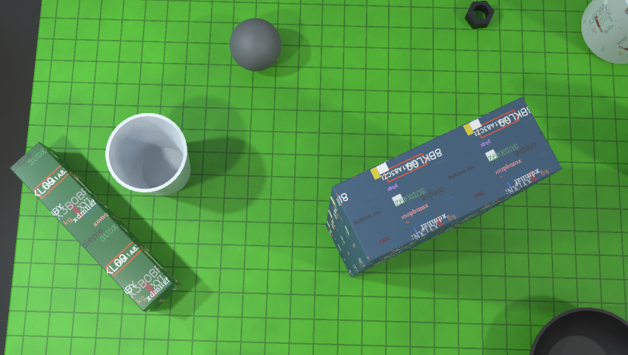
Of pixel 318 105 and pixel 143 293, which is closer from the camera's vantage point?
pixel 143 293

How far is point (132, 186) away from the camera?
25.61 inches

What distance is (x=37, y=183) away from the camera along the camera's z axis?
68.1 cm

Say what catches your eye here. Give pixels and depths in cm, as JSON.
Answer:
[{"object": "ball", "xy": [255, 44], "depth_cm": 70.2}, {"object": "nut", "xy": [480, 7], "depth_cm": 75.8}]

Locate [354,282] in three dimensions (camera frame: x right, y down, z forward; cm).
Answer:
(4.1, 10.6, 71.0)

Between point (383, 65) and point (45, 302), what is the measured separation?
42.3 centimetres

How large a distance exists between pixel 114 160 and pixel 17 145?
3.720ft

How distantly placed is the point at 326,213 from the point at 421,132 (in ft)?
0.433

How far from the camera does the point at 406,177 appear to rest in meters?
0.494

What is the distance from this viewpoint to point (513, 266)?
28.09 inches

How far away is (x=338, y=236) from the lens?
62.8 cm

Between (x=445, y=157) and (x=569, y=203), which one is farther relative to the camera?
(x=569, y=203)

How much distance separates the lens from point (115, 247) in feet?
2.198

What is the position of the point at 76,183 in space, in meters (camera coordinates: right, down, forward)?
(-0.229, 0.005, 0.681)

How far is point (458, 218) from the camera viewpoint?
1.606ft

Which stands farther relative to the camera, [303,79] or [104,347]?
[303,79]

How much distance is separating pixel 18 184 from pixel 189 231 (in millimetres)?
1087

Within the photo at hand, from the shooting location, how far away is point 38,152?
68.7 cm
